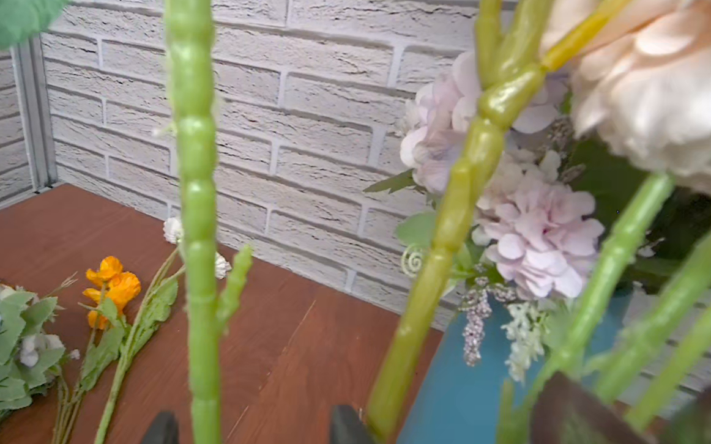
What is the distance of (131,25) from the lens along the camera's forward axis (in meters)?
0.544

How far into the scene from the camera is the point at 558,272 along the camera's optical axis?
16.8cm

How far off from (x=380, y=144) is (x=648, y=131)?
1.431 ft

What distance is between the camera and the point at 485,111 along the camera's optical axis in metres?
0.097

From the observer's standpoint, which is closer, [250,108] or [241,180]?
[250,108]

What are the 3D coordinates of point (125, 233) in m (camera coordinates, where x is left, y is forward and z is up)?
(0.355, 0.577, -0.018)

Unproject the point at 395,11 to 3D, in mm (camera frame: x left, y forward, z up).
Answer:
(-40, 463, 217)

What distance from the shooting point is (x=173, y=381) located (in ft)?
1.285

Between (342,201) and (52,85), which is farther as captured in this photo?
(52,85)

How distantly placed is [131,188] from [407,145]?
58.7 cm

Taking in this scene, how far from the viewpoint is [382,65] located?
1.601 feet

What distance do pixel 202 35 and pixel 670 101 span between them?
87 millimetres

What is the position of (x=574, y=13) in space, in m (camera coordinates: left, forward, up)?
(-0.048, 0.105, 0.045)

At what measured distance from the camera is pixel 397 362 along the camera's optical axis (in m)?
0.100

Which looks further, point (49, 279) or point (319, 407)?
point (49, 279)

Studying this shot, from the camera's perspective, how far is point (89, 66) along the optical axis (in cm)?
59.1

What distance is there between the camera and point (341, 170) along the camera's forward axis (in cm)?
55.0

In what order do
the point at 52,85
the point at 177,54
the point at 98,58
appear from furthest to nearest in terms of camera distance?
the point at 52,85, the point at 98,58, the point at 177,54

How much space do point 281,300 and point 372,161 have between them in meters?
0.203

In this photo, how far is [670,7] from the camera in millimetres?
94

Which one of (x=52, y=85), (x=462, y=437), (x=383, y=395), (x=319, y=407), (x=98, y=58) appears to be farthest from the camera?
(x=52, y=85)

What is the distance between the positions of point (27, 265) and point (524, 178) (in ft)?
1.903
